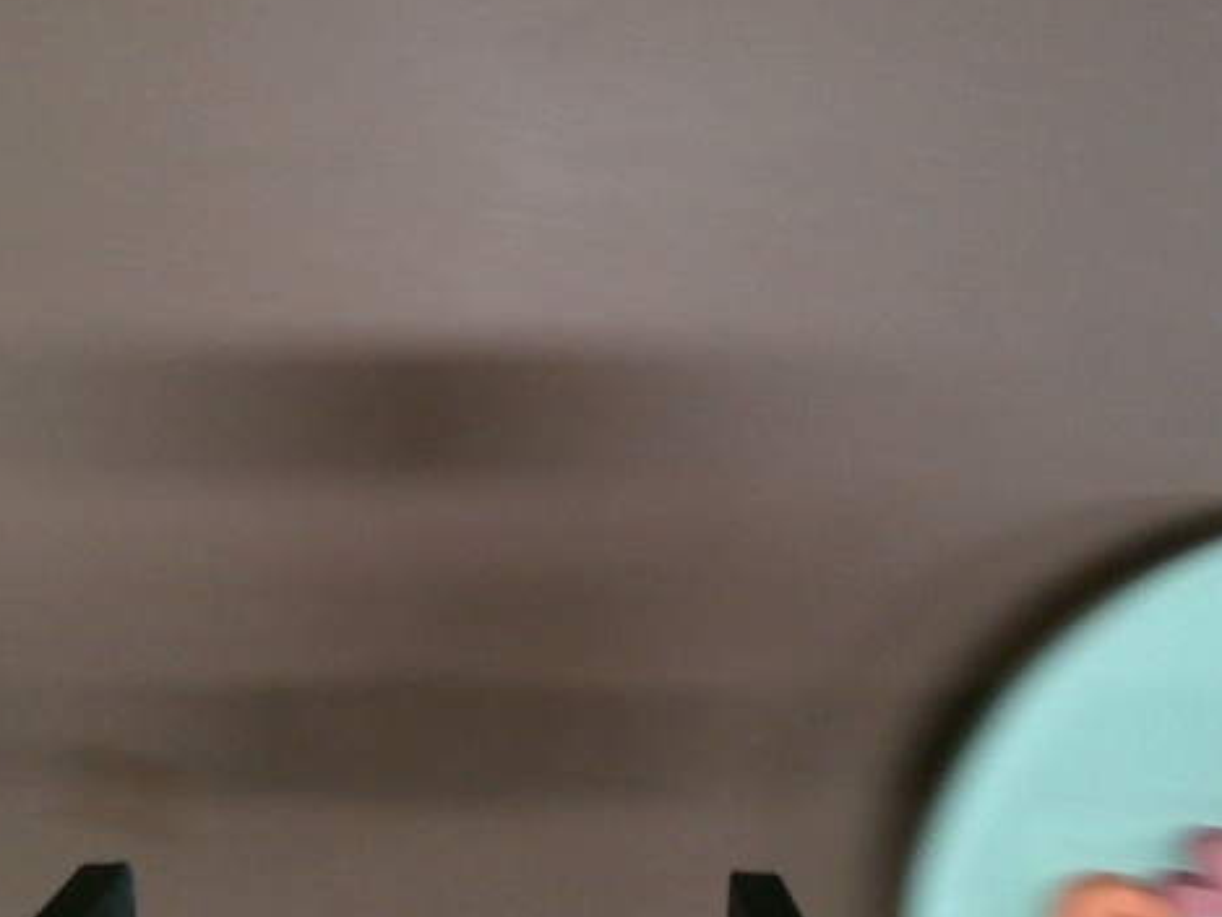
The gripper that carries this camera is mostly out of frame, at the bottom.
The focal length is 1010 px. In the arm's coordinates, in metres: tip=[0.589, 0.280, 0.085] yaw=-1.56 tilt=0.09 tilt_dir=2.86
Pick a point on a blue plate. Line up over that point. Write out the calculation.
Blue plate: pixel (1168, 717)
Where the gripper would land: (469, 690)
Gap right in the image ≈ 0.170 m
Gap up in the image ≈ -0.006 m
Image right, in the arm's axes = (cos(yaw), sin(yaw)) = (cos(-1.56), sin(-1.56)) = (0.011, -1.000)
Image up, in the arm's axes = (-sin(yaw), cos(yaw)) = (1.000, 0.011)
Move = gap right · image right + gap up · image up = 0.170 · (0.011, -1.000) + (-0.006) · (1.000, 0.011) = (-0.004, -0.170) m
Target = tip + move = (0.589, 0.280) + (-0.004, -0.170) = (0.585, 0.110) m
Distance to move = √((-0.004)² + (-0.170)²) = 0.170 m
Lined up before the move (within 0.02 m)? 0.170 ≥ 0.02, so no
